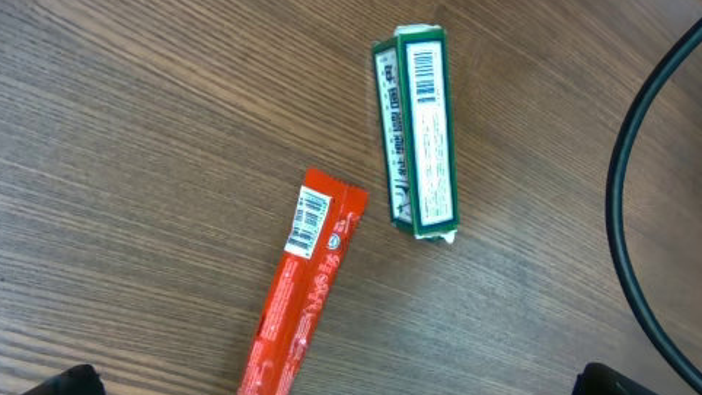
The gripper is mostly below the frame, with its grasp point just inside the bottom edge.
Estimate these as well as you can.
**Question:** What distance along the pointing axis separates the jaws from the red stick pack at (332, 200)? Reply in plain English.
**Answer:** The approach-axis offset between the TCP and the red stick pack at (332, 200) is 14.8 cm.

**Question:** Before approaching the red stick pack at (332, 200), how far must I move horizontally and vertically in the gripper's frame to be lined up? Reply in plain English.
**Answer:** The in-plane displacement from the gripper axis to the red stick pack at (332, 200) amounts to 0.5 cm left and 2.2 cm down.

